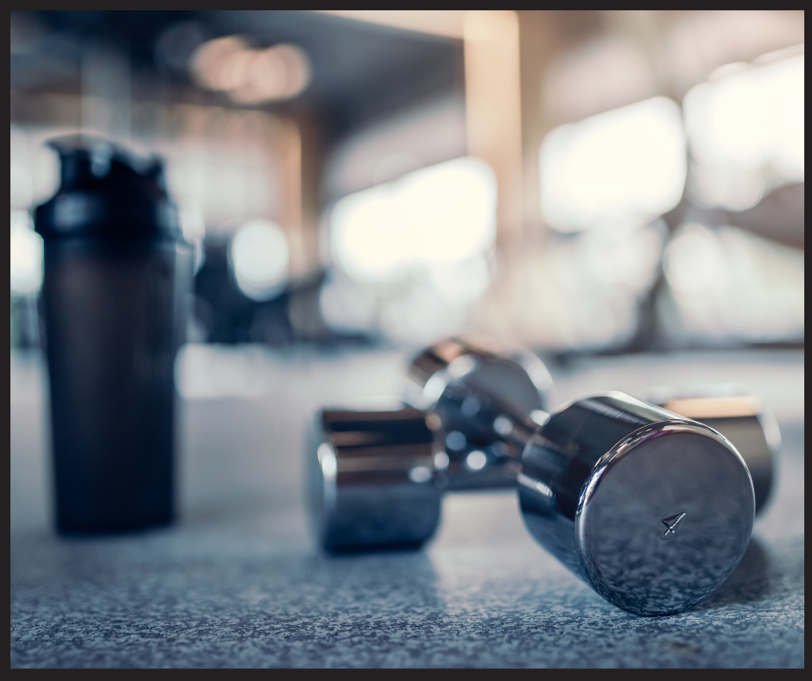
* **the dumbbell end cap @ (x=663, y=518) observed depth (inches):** 17
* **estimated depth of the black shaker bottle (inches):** 24
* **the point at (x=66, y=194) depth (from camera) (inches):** 23
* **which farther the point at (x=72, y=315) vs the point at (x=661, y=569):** point at (x=72, y=315)
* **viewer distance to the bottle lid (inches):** 23
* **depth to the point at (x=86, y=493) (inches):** 24
